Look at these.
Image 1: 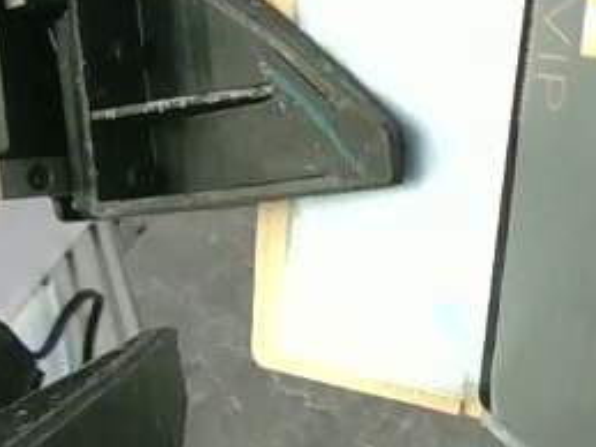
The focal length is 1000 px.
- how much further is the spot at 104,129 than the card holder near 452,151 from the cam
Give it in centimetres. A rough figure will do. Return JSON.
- {"answer_cm": 5}
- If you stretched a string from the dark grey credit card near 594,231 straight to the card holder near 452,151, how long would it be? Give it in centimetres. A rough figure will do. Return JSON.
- {"answer_cm": 5}
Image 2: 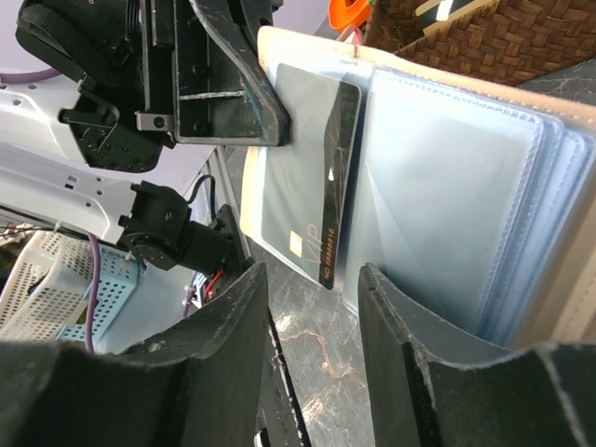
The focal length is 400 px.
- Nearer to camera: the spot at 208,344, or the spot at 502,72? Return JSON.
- {"answer": "spot at 208,344"}
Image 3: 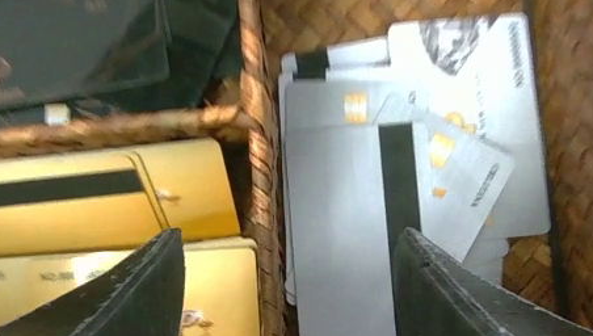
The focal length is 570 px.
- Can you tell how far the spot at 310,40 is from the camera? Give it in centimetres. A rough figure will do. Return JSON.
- {"answer_cm": 23}
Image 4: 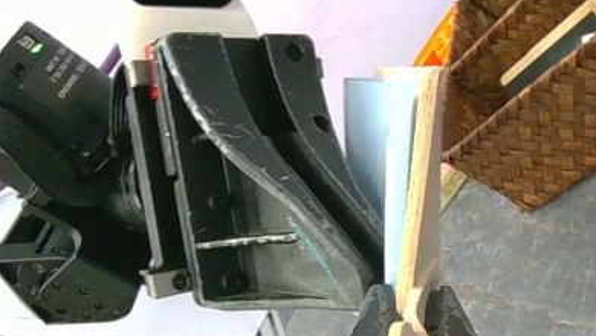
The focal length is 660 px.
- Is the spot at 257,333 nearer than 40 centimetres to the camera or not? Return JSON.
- {"answer": false}
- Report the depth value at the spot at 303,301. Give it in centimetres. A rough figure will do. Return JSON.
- {"answer_cm": 22}
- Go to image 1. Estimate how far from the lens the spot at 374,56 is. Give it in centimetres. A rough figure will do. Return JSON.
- {"answer_cm": 21}
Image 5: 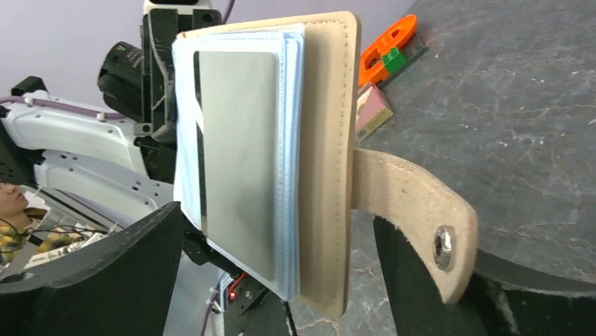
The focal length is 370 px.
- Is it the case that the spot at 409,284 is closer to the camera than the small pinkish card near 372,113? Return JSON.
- {"answer": true}
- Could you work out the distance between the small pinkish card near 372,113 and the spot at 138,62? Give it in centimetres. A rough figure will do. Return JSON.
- {"answer_cm": 33}
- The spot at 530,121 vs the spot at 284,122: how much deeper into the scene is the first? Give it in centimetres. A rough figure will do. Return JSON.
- {"answer_cm": 22}
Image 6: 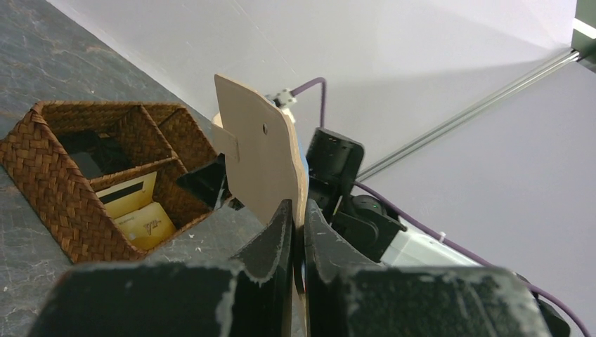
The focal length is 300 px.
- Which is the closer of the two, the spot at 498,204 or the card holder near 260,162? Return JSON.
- {"answer": "card holder near 260,162"}
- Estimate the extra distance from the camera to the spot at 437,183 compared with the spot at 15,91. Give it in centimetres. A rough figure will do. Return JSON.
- {"answer_cm": 59}
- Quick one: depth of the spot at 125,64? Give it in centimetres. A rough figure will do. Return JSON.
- {"answer_cm": 59}
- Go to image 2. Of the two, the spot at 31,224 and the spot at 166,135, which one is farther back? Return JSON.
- {"answer": "spot at 31,224"}
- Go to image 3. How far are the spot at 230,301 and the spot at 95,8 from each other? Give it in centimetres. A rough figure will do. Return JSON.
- {"answer_cm": 13}
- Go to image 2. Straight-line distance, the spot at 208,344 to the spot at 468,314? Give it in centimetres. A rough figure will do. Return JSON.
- {"answer_cm": 8}
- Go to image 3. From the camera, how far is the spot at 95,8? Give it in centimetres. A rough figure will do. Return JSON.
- {"answer_cm": 23}
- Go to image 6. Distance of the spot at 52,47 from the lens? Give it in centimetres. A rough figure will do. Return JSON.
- {"answer_cm": 46}
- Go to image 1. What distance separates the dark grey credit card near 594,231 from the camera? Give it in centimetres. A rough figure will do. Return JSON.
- {"answer_cm": 15}
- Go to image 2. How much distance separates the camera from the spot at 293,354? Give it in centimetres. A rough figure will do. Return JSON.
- {"answer_cm": 39}
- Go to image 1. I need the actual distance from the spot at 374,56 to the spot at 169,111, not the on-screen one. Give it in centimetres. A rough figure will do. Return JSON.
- {"answer_cm": 5}
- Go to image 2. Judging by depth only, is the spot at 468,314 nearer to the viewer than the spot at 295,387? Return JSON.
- {"answer": true}
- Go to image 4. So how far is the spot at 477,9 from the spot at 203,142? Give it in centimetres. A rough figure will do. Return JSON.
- {"answer_cm": 35}
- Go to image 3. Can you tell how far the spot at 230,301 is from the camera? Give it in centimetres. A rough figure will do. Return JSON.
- {"answer_cm": 21}
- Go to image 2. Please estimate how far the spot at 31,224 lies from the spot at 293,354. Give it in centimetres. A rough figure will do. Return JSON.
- {"answer_cm": 63}
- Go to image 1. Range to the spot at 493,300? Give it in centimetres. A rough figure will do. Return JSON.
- {"answer_cm": 19}
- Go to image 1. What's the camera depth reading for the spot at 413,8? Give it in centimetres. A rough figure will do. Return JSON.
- {"answer_cm": 20}
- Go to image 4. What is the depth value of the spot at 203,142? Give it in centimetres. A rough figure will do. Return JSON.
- {"answer_cm": 25}
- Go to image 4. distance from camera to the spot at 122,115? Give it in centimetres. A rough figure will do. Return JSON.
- {"answer_cm": 31}
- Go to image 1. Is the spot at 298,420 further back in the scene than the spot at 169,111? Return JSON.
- {"answer": true}
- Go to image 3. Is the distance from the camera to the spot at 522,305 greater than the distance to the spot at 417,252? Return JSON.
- {"answer": false}
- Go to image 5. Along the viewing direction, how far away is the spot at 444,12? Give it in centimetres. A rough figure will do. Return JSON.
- {"answer_cm": 60}
